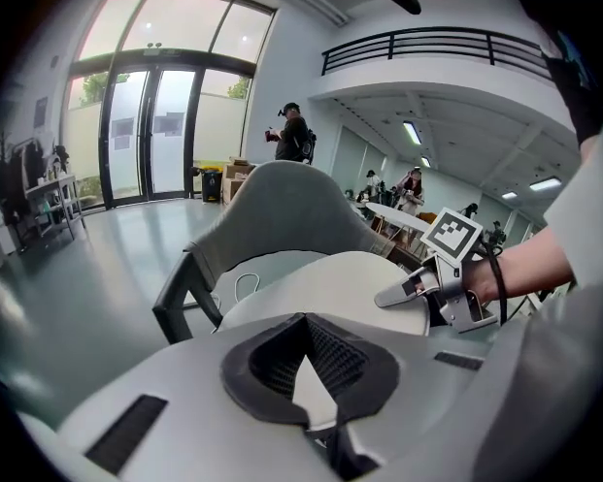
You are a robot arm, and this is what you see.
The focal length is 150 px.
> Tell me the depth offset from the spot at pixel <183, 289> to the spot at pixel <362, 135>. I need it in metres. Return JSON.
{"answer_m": 3.51}
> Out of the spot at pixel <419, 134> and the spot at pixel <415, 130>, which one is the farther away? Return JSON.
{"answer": "spot at pixel <419, 134>"}
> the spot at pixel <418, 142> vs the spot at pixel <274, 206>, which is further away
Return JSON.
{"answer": "spot at pixel <418, 142>"}
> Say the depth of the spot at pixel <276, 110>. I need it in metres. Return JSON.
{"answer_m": 2.18}
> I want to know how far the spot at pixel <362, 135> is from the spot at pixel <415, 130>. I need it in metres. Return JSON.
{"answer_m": 1.74}
